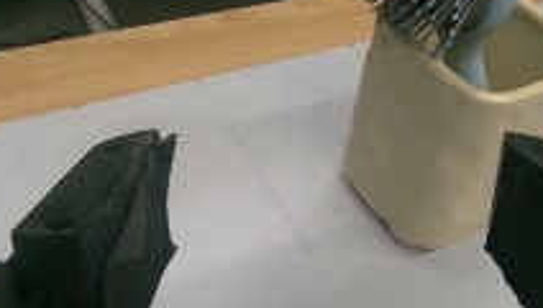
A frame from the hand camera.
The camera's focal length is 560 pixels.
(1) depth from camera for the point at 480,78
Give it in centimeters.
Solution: 25.6
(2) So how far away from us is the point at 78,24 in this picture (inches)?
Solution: 62.6
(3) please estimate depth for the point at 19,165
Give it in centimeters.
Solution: 31.6
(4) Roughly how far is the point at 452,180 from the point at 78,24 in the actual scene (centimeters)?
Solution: 151.7
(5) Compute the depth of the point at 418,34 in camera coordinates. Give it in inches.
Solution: 9.0
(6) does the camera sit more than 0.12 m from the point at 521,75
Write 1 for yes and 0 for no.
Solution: 1
